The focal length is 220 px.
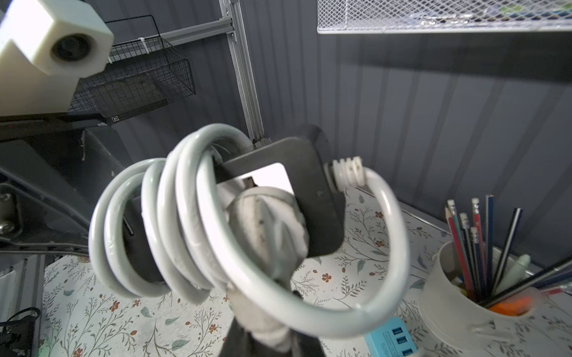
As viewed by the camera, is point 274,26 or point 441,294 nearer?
point 441,294

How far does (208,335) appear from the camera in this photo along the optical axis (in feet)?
1.198

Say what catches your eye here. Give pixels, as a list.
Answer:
- plug (348, 174)

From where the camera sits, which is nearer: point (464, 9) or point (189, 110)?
point (464, 9)

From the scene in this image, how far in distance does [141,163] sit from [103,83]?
0.565m

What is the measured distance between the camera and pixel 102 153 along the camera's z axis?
0.139m

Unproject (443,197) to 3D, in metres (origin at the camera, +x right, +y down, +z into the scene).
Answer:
(0.327, 0.038, 0.471)

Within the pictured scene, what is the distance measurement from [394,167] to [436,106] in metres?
0.154

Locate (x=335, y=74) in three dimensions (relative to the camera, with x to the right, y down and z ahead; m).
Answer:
(0.116, -0.229, 0.523)

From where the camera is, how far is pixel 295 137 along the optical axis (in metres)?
0.078

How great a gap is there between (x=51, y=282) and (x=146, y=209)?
66.5 centimetres

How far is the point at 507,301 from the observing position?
263 millimetres

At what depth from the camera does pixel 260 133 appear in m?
0.887

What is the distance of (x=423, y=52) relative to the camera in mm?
380

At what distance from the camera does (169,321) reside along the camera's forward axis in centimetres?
38.7

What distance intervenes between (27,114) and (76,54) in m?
0.055

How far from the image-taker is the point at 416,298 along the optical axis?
1.221 ft

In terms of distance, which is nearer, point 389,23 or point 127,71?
point 389,23
